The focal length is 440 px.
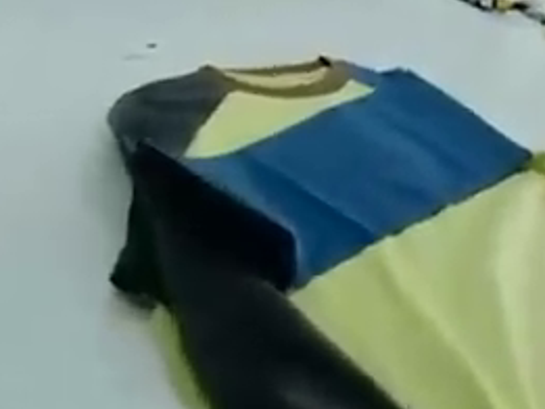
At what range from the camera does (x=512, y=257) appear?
0.263 meters

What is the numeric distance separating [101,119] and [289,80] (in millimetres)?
178

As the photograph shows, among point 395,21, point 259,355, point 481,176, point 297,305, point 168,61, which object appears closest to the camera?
point 259,355

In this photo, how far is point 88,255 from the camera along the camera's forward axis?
0.756 ft

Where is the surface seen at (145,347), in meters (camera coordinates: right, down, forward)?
(-0.060, 0.064, 0.191)

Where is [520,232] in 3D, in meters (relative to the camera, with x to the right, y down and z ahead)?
(0.180, 0.015, 0.286)

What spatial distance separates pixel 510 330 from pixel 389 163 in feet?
0.512

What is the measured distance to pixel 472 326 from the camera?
8.37 inches

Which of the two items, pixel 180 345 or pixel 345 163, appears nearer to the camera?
pixel 180 345

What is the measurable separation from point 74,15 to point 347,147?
1.793 feet

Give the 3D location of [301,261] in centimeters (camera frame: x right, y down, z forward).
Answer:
(1.5, 3.0, 23.2)

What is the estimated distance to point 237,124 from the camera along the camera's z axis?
0.337 meters

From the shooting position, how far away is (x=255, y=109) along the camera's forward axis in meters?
0.361

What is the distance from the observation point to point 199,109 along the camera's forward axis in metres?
0.349

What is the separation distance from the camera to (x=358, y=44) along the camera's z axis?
59.2cm

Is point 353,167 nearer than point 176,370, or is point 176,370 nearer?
point 176,370

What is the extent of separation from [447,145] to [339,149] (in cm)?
10.9

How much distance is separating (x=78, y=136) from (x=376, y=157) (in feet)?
0.761

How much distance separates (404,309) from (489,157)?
0.217m

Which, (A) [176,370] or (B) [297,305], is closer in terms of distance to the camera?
(A) [176,370]

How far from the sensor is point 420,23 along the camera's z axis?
0.808 m

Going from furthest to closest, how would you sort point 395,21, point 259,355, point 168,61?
point 395,21 → point 168,61 → point 259,355

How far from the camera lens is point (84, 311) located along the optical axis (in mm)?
202
